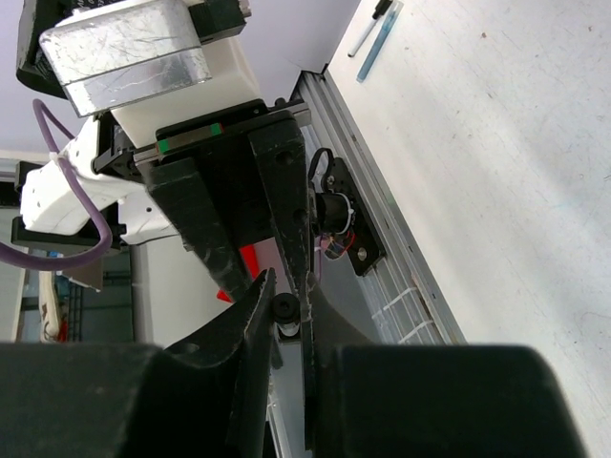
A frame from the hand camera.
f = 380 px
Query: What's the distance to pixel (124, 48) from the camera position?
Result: Approximately 10.6 centimetres.
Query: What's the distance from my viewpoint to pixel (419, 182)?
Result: The camera is 47.4 centimetres from pixel (419, 182).
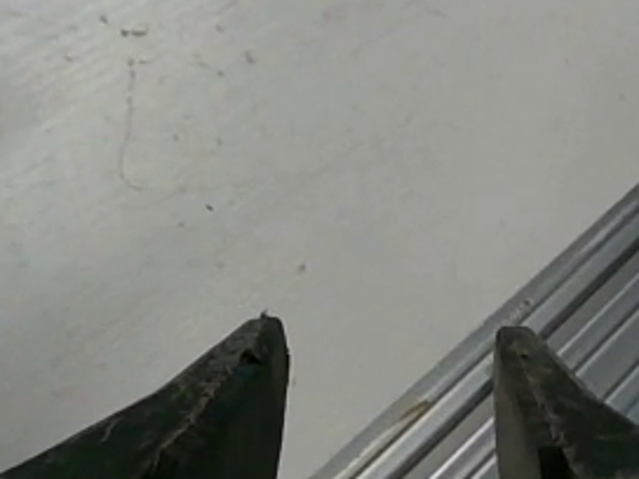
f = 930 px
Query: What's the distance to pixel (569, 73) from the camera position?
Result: Approximately 32.9 centimetres.
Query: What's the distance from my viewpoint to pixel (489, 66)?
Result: The camera is 30.4 centimetres from pixel (489, 66).
